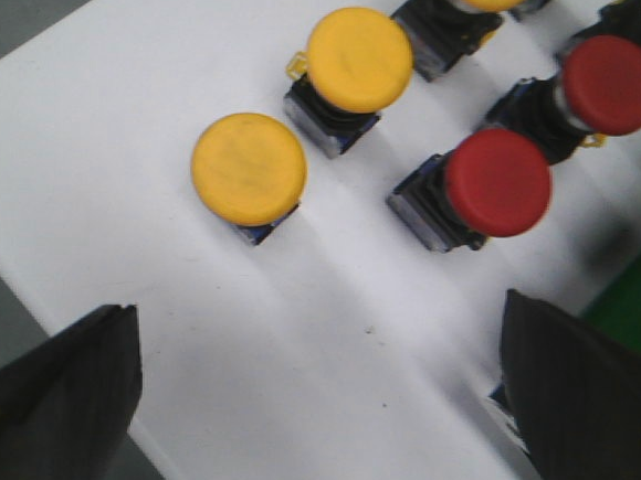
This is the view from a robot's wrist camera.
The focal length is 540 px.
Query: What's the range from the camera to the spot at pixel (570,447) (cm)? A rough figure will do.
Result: ~9 cm
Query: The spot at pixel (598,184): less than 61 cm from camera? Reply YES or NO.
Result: YES
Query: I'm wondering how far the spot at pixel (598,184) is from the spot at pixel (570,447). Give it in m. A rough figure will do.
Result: ~0.22 m
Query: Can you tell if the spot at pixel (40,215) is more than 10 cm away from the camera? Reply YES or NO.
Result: YES
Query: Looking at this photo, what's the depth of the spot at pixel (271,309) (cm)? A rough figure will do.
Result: ~25 cm
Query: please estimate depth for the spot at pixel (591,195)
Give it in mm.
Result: ~271 mm
